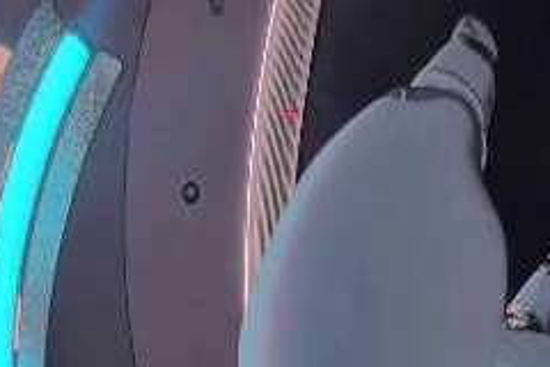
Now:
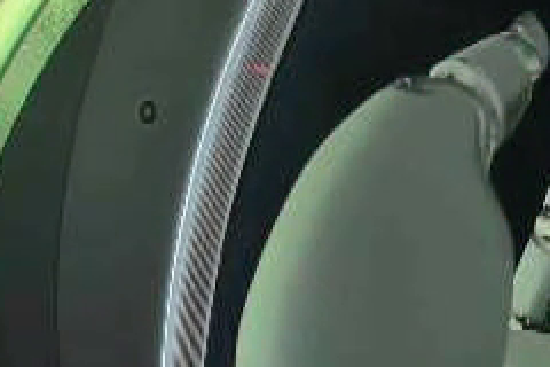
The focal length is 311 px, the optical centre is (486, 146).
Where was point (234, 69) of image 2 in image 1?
[265, 120]
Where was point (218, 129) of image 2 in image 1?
[260, 182]
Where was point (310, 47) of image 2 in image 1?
[330, 75]
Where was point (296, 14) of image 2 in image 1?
[311, 46]
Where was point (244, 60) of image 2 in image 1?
[271, 108]
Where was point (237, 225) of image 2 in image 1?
hidden
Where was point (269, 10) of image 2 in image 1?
[283, 52]
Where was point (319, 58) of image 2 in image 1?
[341, 84]
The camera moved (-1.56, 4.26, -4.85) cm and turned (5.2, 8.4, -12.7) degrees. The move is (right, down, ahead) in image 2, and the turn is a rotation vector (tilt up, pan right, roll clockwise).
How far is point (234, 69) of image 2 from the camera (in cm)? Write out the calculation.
Match in image 1: (265, 120)
Lens distortion: too large to triangulate
Estimated depth ≈ 106.1 cm
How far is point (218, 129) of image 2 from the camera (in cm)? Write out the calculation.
Match in image 1: (260, 182)
Lens distortion: too large to triangulate
Estimated depth ≈ 103.3 cm
